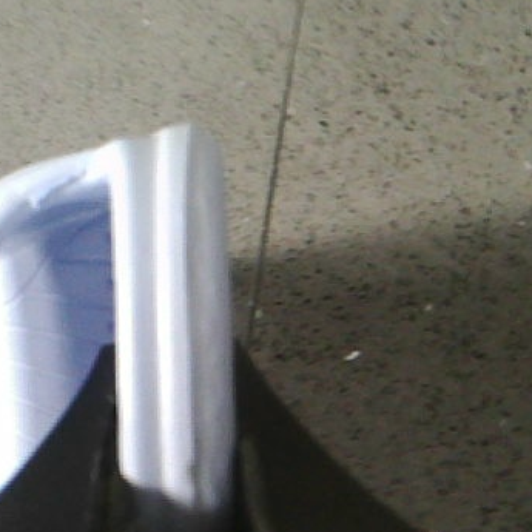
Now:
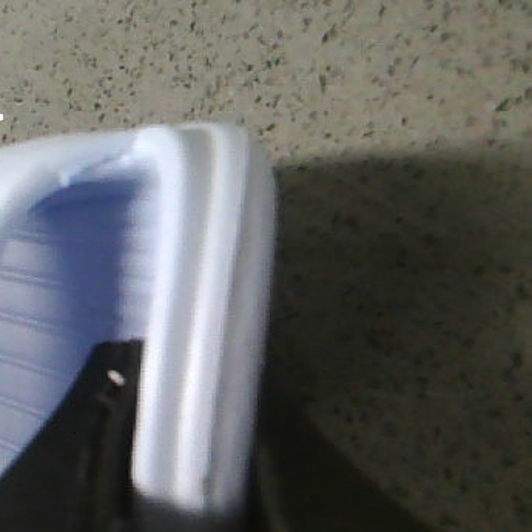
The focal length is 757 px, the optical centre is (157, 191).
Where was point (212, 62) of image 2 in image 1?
hidden
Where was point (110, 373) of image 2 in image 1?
on the gripper
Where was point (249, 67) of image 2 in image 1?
hidden
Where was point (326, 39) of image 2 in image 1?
hidden
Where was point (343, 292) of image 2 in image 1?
hidden
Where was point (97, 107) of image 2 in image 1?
hidden
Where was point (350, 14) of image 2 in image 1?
hidden
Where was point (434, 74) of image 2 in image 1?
hidden
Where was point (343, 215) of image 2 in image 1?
hidden
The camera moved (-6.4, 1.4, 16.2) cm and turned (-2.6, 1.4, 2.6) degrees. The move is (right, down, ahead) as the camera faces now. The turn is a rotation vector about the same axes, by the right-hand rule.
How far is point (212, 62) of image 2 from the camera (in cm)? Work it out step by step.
In image 1: hidden, so can't triangulate
Estimated depth ≈ 22.5 cm
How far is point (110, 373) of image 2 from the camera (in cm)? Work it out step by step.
In image 1: it moves with the camera, so can't triangulate
Estimated depth ≈ 10.1 cm
